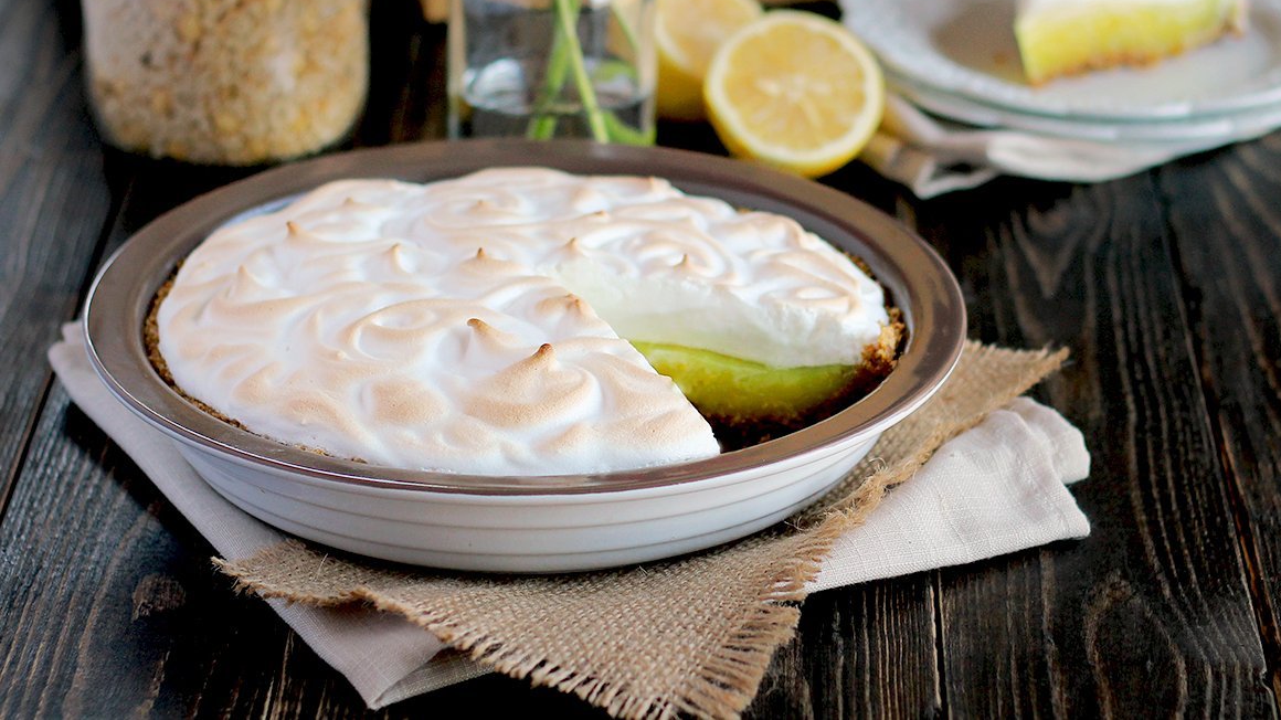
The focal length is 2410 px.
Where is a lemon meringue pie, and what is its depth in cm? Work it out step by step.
Pixel: (516, 320)
Edge pixels: (155, 326), (895, 320)
Span in pixels = sqrt((895 - 155)^2 + (326 - 320)^2) = 740 px
Real span ≈ 22.1 cm
Distance = focal length * real span / span in pixels = 2410 * 22.1 / 740 = 72.0 cm
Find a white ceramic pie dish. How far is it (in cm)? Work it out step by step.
Pixel: (529, 501)
Edge pixels: (119, 395), (945, 373)
Span in pixels = sqrt((945 - 119)^2 + (395 - 373)^2) = 826 px
Real span ≈ 23.0 cm
Distance = focal length * real span / span in pixels = 2410 * 23.0 / 826 = 67.1 cm
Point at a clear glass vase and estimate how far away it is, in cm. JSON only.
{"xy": [551, 30], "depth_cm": 92.3}
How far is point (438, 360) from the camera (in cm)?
67.5
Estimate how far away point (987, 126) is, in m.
0.995
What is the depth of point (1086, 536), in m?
0.724
